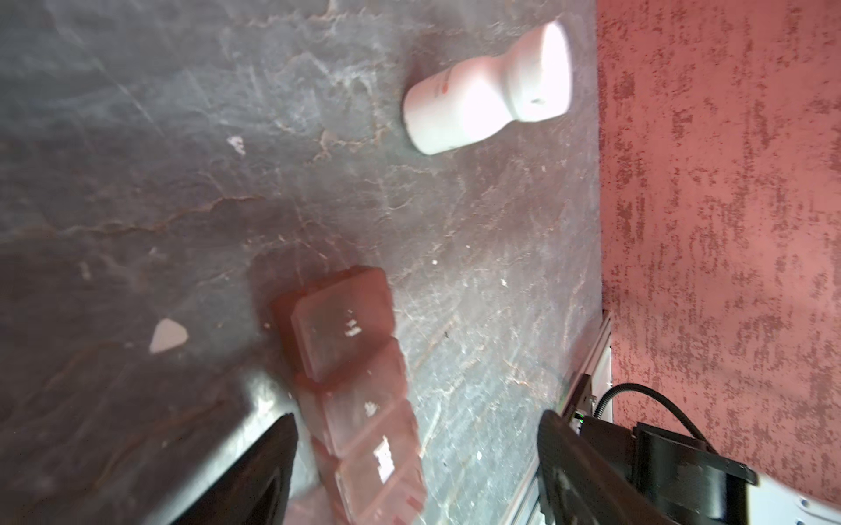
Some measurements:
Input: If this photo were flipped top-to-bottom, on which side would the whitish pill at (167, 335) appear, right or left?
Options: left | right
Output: left
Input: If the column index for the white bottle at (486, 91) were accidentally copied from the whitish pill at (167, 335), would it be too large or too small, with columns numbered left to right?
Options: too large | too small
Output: too small
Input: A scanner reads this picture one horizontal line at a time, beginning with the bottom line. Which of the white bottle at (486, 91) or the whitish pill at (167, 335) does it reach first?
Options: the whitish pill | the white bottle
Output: the whitish pill
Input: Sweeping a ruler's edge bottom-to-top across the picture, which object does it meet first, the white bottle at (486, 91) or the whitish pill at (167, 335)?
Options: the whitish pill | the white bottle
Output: the whitish pill
